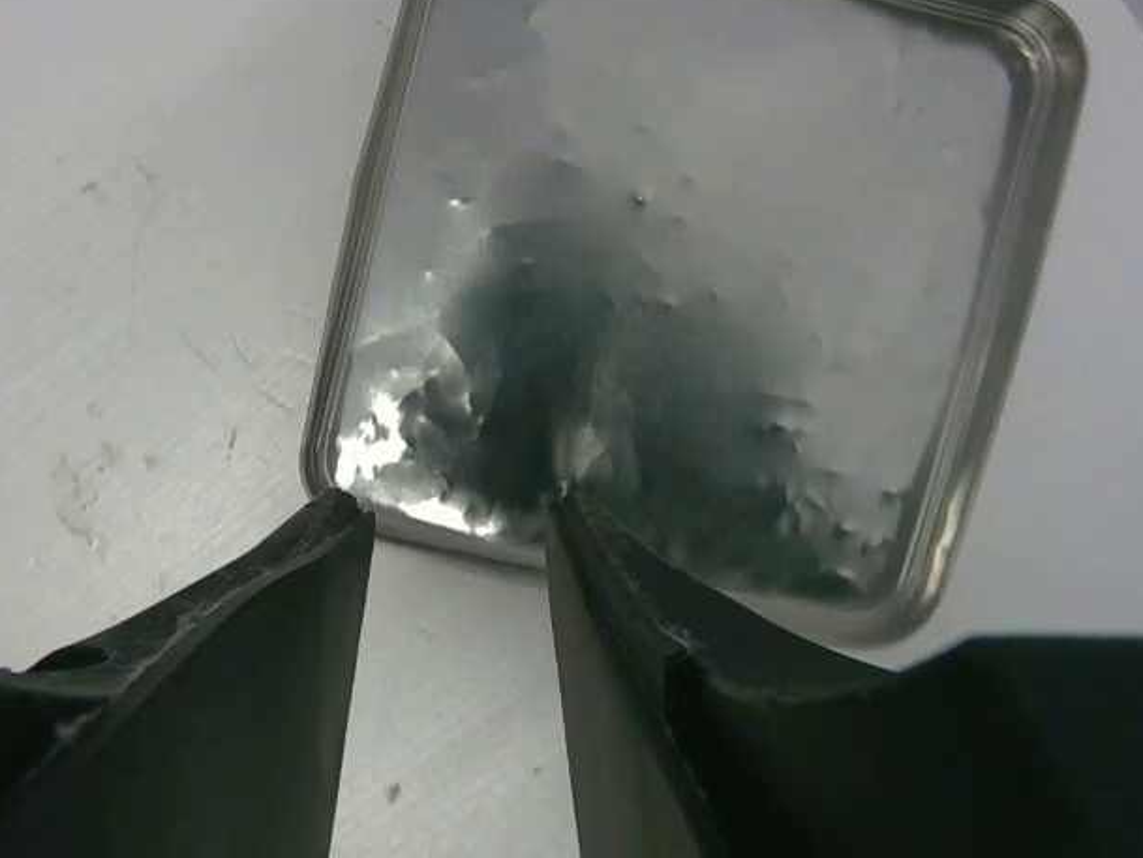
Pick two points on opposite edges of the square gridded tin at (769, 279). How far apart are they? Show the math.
Physical size ~ 20.0 cm
Edge pixels: (358, 184), (1020, 337)
Size in pixels = sqrt((1020 - 358)**2 + (337 - 184)**2) = 679 px
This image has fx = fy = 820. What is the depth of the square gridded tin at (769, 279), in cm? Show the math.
Distance from the camera = focal length * physical size / size in pixels = 820 * 20.0 / 679 = 24.2 cm
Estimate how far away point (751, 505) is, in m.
0.240
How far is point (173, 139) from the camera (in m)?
0.233
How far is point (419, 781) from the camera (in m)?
0.243
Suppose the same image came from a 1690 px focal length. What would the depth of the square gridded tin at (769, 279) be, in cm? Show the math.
Distance from the camera = focal length * physical size / size in pixels = 1690 * 20.0 / 679 = 49.8 cm
